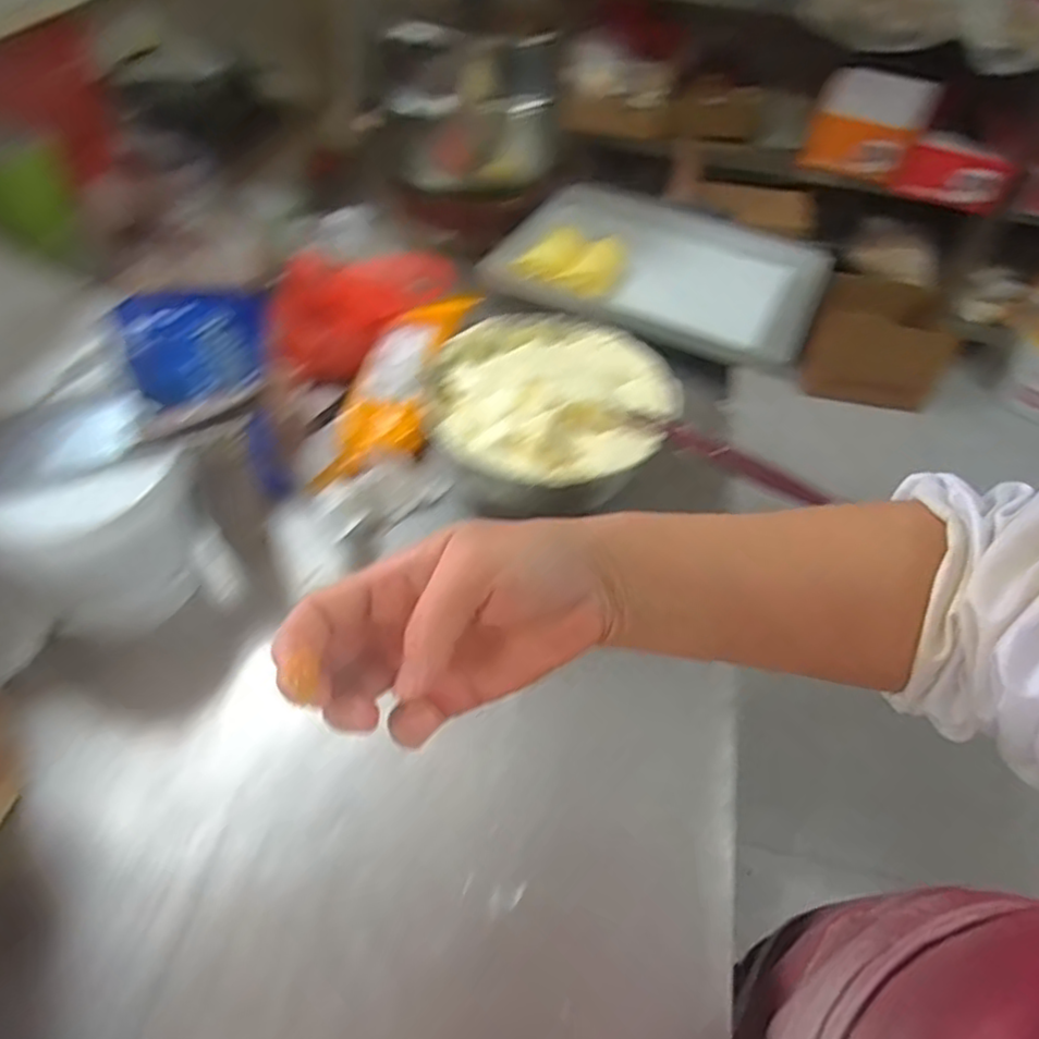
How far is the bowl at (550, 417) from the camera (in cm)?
82.9
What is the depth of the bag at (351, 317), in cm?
94.5
